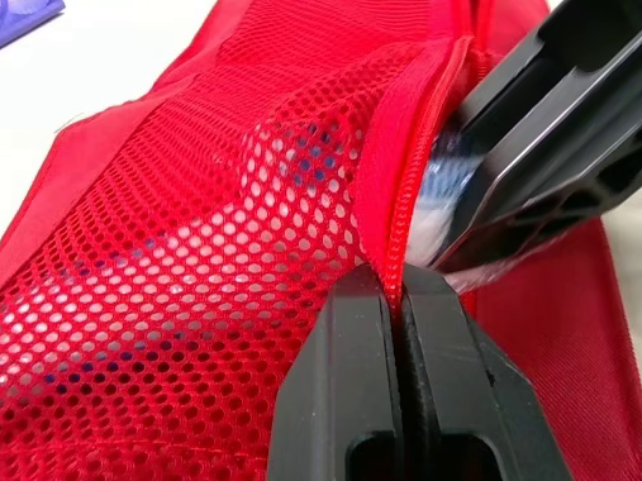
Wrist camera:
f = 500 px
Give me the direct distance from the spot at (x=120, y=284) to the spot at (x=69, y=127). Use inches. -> about 4.4 in
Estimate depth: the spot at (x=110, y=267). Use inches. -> about 5.3 in
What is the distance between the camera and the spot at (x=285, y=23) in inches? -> about 9.2 in
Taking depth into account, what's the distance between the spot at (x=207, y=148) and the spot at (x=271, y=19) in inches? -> about 4.5 in
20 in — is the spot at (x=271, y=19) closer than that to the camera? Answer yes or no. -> yes
